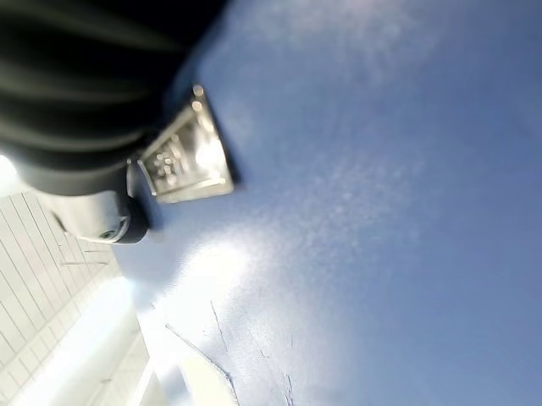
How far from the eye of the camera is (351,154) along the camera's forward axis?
0.078 metres

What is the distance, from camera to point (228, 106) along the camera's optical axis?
0.075 metres

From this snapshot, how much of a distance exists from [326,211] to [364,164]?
0.023m

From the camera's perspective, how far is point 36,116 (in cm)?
7.0

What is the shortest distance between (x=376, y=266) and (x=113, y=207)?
0.098 m

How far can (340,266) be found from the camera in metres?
0.072

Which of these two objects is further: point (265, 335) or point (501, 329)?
point (265, 335)

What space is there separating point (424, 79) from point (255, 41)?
0.037m

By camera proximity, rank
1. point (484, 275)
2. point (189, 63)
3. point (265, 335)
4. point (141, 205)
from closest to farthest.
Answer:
point (484, 275), point (189, 63), point (265, 335), point (141, 205)

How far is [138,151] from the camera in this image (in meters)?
0.101

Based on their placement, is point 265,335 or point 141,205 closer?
point 265,335

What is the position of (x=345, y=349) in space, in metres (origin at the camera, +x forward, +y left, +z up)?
(0.084, -0.027, -0.041)

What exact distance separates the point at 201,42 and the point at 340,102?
0.129ft

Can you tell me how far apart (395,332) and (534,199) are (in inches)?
1.72

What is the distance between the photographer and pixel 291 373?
0.147m

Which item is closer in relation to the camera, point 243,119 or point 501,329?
point 501,329

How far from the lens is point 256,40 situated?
0.060 metres

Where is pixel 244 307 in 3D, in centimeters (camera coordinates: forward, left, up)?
(11.4, 0.6, -3.9)

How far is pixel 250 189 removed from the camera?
0.082 metres

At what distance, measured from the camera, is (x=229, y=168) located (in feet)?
0.268

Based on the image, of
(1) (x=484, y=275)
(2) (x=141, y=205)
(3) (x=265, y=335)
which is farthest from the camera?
(2) (x=141, y=205)

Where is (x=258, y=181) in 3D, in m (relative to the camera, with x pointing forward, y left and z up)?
(0.079, 0.000, 0.010)
